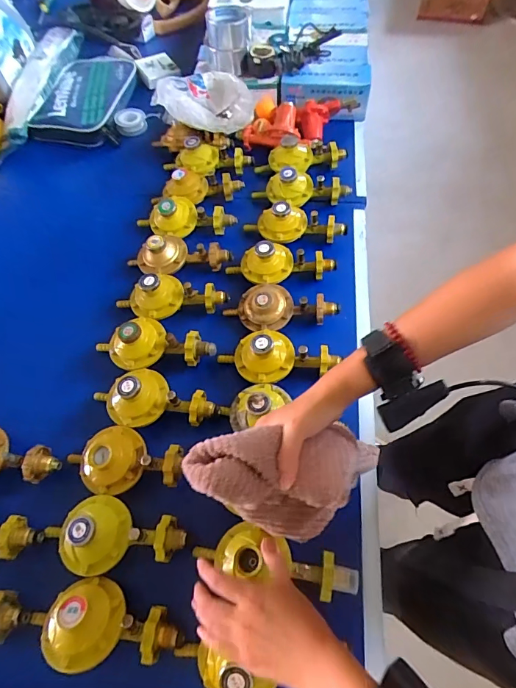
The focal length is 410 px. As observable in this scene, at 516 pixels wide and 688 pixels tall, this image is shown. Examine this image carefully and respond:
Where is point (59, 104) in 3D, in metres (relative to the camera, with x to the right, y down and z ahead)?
(-0.420, -0.506, 0.877)

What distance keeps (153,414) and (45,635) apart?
0.252 m

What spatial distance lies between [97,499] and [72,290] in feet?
1.527

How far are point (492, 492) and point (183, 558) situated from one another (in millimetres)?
334

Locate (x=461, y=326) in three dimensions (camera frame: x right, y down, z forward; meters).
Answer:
(0.182, -0.015, 0.370)

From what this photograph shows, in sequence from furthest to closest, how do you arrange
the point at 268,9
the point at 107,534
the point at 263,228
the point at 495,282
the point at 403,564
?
the point at 268,9 > the point at 263,228 > the point at 403,564 > the point at 107,534 > the point at 495,282

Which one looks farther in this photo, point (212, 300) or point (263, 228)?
point (263, 228)

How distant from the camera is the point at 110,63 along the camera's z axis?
100.0 cm

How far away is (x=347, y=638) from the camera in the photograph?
1.355 feet

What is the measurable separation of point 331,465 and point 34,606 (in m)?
0.377

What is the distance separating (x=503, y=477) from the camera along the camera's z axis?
372mm

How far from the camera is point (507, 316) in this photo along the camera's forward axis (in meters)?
0.364

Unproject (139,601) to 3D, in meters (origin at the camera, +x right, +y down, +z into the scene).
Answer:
(-0.131, 0.284, 0.457)

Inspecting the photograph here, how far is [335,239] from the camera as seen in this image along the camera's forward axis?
2.355 ft

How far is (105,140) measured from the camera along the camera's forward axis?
0.880m

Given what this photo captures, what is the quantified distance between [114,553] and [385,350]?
366mm

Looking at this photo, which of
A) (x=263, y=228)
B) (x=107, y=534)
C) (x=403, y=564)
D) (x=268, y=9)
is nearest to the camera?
(x=107, y=534)

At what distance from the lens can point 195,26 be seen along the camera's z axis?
3.764 feet

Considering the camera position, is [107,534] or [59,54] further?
[59,54]

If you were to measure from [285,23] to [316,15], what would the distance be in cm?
7.9

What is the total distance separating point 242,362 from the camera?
578 millimetres

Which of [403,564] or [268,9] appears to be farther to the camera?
[268,9]

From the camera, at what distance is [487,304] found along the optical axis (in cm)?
35.5
